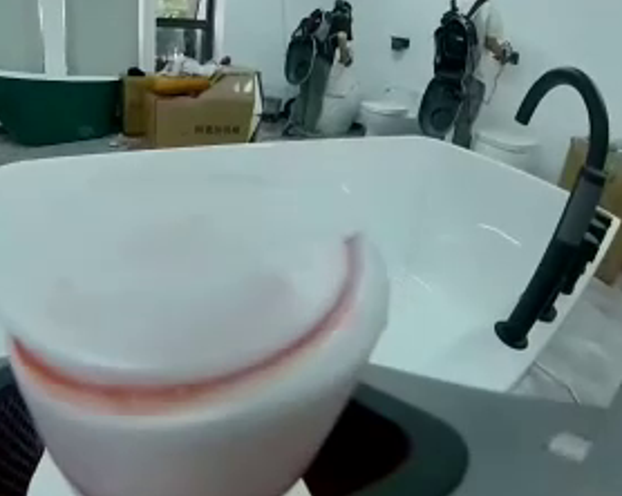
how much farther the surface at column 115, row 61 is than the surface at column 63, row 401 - 236 cm.
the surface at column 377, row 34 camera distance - 334 cm.
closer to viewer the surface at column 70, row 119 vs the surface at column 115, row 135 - The surface at column 70, row 119.
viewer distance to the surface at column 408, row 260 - 130 cm.
